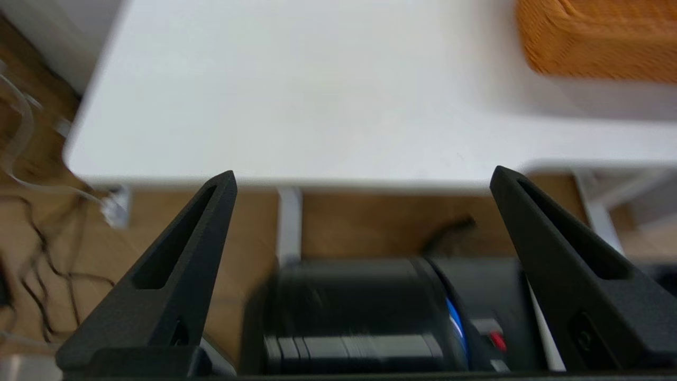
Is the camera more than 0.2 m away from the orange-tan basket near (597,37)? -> yes
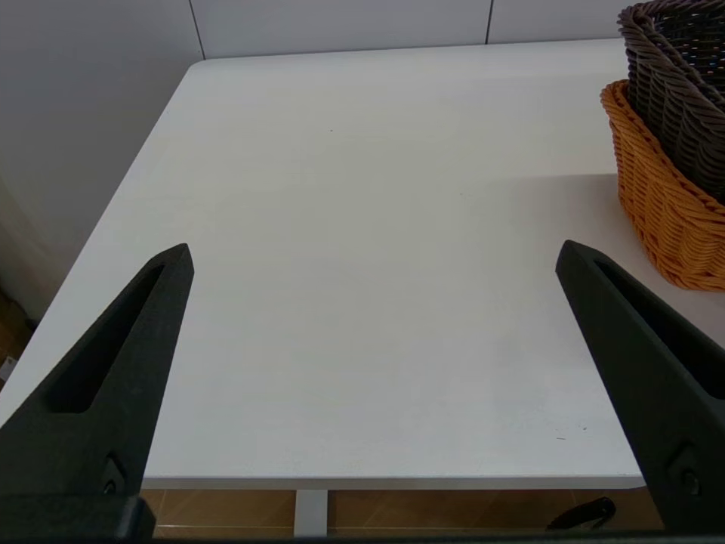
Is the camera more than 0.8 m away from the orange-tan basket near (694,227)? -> no
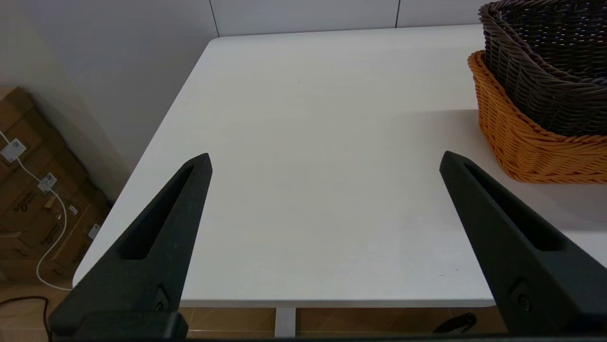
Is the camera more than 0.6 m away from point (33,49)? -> yes
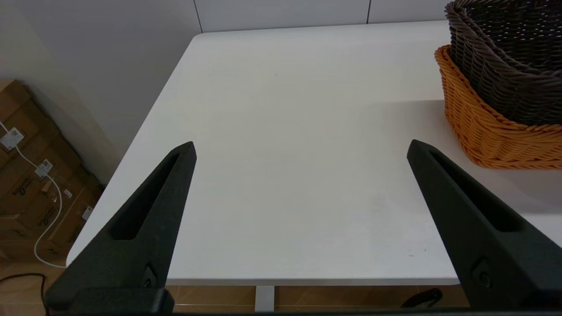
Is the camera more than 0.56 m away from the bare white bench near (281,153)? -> no
